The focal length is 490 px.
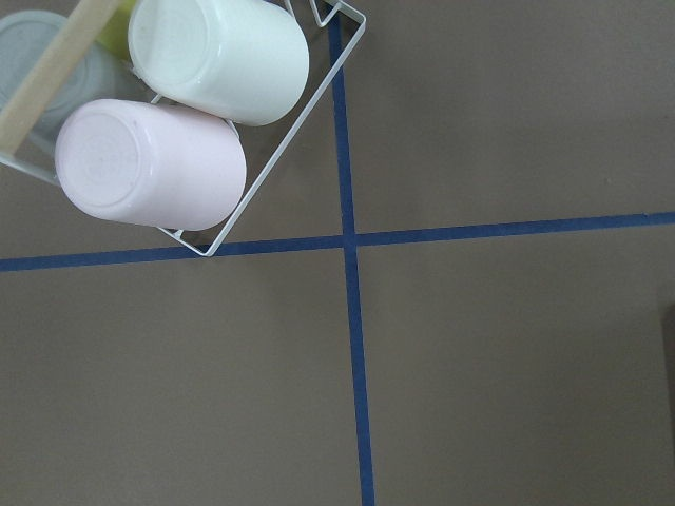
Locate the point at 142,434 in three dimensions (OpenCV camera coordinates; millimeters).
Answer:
(-150, 138, 377)

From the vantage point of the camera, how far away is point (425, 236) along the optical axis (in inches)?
15.12

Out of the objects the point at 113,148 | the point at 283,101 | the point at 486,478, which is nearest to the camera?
the point at 113,148

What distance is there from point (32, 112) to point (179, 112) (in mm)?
67

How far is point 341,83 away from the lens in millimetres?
392

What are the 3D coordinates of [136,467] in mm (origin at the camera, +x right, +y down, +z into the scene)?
(-155, 162, 376)

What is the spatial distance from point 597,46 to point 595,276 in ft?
0.60

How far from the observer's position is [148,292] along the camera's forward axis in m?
0.38

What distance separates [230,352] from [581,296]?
27.5cm

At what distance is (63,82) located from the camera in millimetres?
227

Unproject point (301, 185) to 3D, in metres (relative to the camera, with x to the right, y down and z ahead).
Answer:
(-0.029, -0.056, 0.388)

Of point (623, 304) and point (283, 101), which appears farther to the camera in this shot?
point (623, 304)

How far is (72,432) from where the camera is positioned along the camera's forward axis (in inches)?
14.88

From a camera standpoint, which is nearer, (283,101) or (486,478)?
(283,101)

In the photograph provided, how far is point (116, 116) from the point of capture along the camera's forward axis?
0.23m

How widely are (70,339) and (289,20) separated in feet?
0.95

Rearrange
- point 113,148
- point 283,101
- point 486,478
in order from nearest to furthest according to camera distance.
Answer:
point 113,148 < point 283,101 < point 486,478

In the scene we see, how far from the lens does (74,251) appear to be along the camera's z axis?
38.7cm

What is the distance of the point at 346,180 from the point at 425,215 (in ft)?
0.22

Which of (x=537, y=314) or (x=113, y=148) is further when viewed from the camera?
(x=537, y=314)

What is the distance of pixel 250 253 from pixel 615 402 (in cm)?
30.3

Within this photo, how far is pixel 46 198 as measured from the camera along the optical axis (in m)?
0.39

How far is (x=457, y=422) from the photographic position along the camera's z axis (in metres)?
0.37
